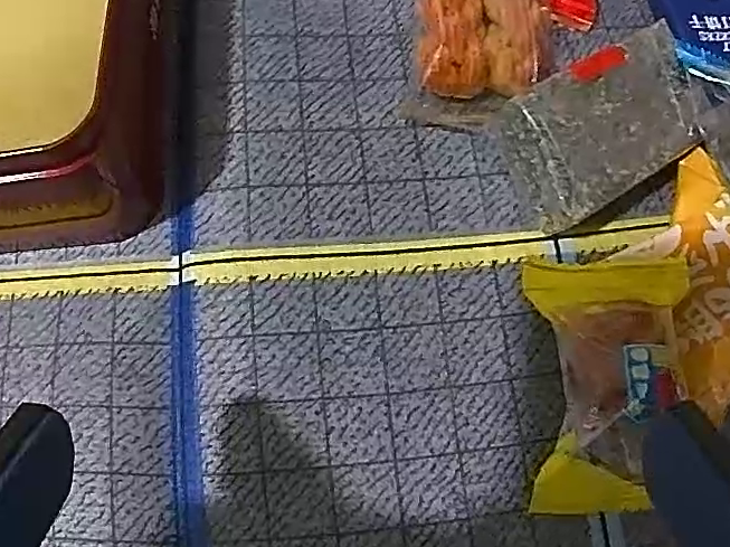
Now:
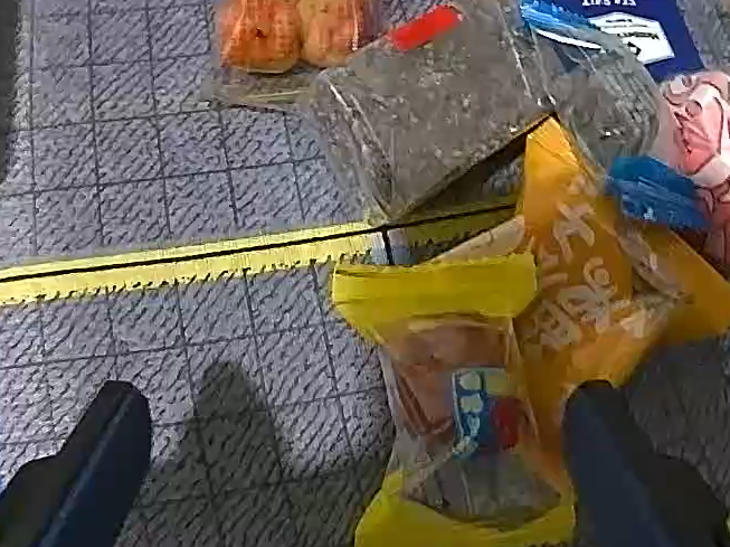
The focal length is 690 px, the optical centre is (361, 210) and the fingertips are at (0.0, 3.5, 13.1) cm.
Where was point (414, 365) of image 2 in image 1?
[591, 340]
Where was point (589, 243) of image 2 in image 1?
out of view
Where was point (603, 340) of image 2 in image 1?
out of view
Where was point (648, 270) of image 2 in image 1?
out of view
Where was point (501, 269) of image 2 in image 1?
[660, 268]
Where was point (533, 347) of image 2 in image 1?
[683, 340]
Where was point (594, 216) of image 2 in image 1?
out of view
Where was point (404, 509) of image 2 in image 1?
[574, 465]
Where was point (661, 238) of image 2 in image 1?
out of view
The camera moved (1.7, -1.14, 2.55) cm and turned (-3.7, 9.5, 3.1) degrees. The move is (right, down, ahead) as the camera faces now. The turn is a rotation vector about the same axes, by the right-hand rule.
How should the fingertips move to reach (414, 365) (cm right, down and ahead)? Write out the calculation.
Match in image 1: (591, 340)
Lens distortion: small
Without the rotation = (591, 340) rotated by (3.7, -9.5, -3.1) degrees = (473, 281)
Disparity in y = 281 - 365 = -84 px
Pixels from centre = 281 - 210 = 71 px
Depth = (focal length * move down - pixels from centre * move ahead) / disparity = (690 * (-1.14) - 71 * 2.55) / (-84) = (-786.6 - 181.05) / (-84) = -967.65 / (-84) = 11.5 cm
Right of the camera = (x - centre x) * depth / focal length = (414 - 361) * 11.5 / 690 = 0.9 cm
Down from the camera = (y - centre y) * depth / focal length = (365 - 210) * 11.5 / 690 = 2.6 cm
From the fingertips = (right, down, depth) - fingertips = (0.9, 2.6, 11.5) - (0.0, 3.5, 13.1) = (0.9, -0.9, -1.6) cm
Would the fingertips close on that exact spot? maybe
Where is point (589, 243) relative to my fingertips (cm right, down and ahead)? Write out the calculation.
Match in image 1: out of view, so can't triangulate
Depth: about 13.9 cm
Right of the camera: about 4.8 cm
Down from the camera: about 0.7 cm
From the fingertips = (right, down, depth) - fingertips = (4.8, 0.7, 13.9) - (0.0, 3.5, 13.1) = (4.8, -2.8, 0.8) cm
Would the fingertips close on that exact spot? no
